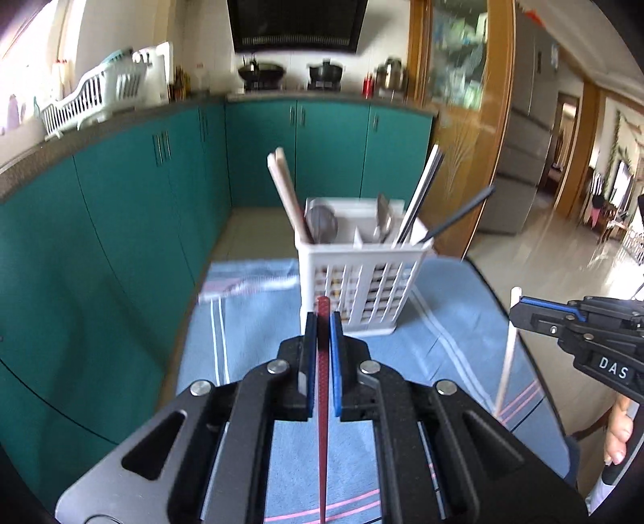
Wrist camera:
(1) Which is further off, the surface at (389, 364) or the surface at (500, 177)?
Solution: surface at (500, 177)
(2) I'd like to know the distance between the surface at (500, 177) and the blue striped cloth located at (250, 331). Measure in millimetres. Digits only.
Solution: 1807
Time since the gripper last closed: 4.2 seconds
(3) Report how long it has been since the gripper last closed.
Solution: 4.2 seconds
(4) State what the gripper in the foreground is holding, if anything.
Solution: It is holding a thin reddish-brown stick that looks like a chopstick.
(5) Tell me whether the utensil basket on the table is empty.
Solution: No, the basket has spoons and sticks standing in it.
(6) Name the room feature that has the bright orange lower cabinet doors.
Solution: The lower cabinet doors under the kitchen counter are teal green, not bright orange.
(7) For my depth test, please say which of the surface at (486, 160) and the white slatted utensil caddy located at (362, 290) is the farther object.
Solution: surface at (486, 160)
